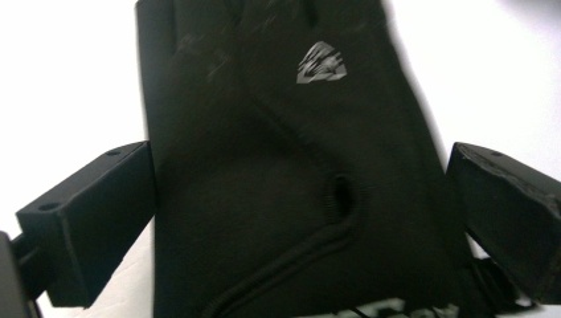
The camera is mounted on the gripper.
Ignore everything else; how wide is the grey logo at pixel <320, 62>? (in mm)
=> 17
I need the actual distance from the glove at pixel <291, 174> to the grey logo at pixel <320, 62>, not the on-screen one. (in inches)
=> 1.8
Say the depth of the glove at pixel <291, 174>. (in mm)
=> 91
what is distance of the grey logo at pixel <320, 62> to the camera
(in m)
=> 0.109
